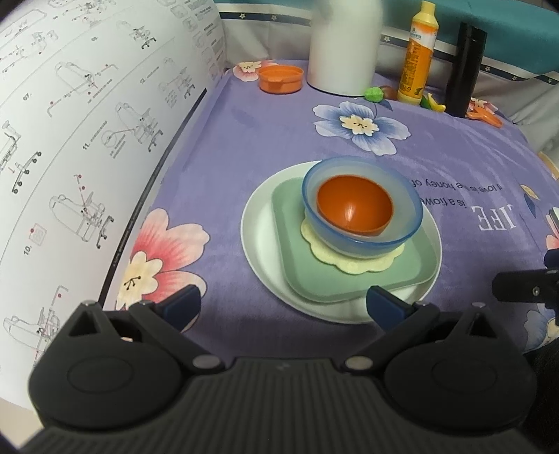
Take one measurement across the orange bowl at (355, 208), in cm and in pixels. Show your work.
True span ≈ 6.5 cm
Edge pixels: (317, 192), (391, 216)
Span in pixels = sqrt((391 - 317)^2 + (216 - 192)^2) = 78 px
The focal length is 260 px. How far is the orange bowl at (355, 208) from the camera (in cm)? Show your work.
Depth = focal length * true span / span in pixels = 260 * 6.5 / 78 = 21.7 cm
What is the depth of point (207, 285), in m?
0.210
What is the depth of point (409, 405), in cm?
4.1
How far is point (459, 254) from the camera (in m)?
0.226
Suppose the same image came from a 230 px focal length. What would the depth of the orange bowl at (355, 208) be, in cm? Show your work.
Depth = focal length * true span / span in pixels = 230 * 6.5 / 78 = 19.2 cm
